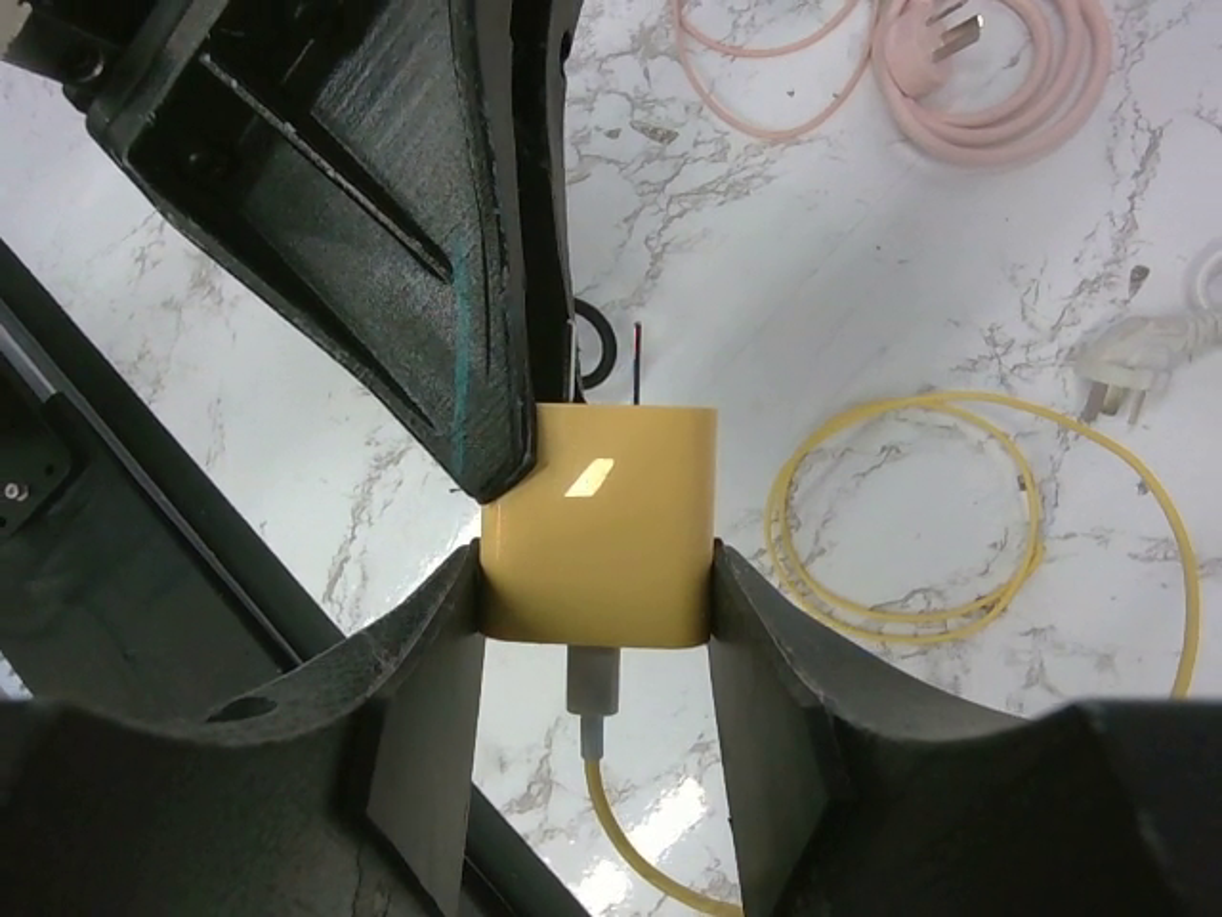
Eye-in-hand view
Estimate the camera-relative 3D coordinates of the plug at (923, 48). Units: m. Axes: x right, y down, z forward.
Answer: (0.143, -0.187, 0.335)
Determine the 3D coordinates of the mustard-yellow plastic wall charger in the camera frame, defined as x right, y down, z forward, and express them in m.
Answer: (-0.002, 0.015, 0.127)
